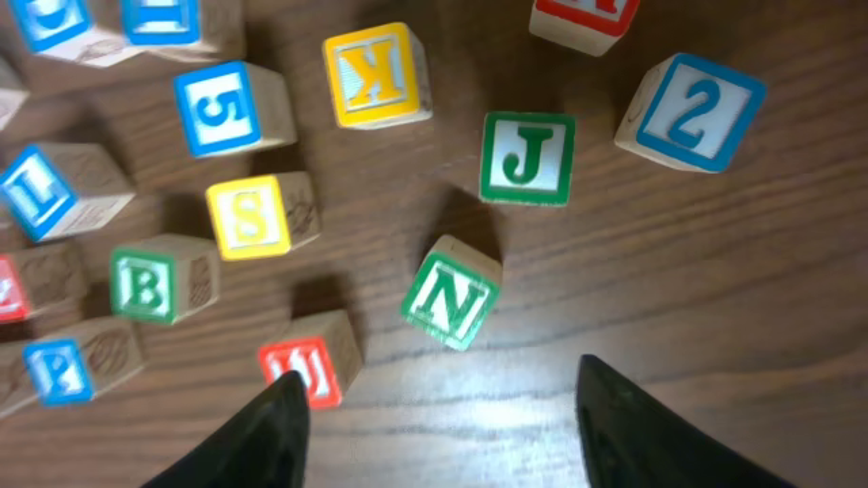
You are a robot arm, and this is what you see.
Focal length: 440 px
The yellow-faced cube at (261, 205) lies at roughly 167mm from the camera.
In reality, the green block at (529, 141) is 30mm wide.
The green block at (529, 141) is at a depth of 146mm.
